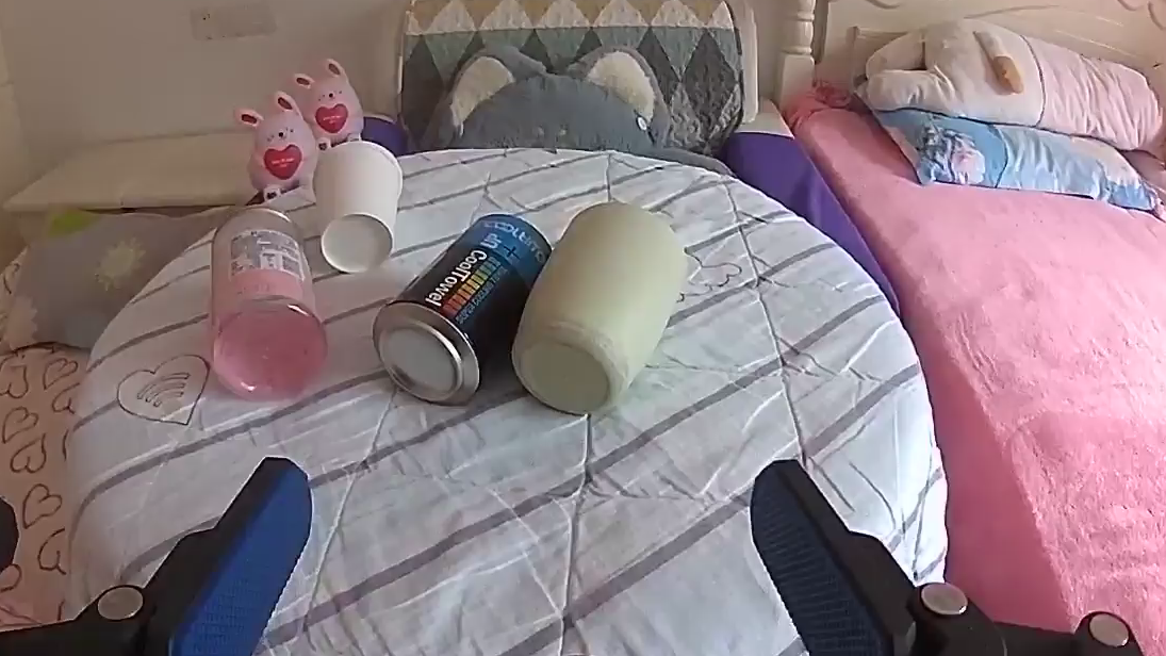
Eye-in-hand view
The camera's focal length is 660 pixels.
1. In this gripper camera view, is the white paper cup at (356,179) narrow enough to fit between fingers that open to 4 centimeters? (Y/N)
N
2. Which way, closer to the camera or farther from it, must the white paper cup be carried to arrive at the long plush toy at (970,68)?
farther
3. I need the long plush toy at the white paper cup. Do I move it left or right in the picture?
left
4. When the white paper cup is moved to the long plush toy, is the motion up or down in the image?
up
